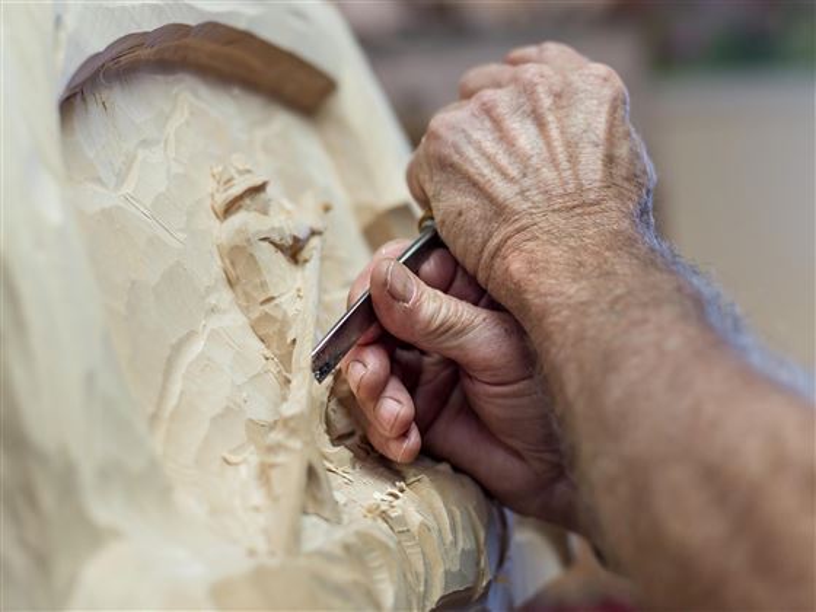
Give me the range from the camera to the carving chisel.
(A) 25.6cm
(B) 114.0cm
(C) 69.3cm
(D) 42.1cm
C
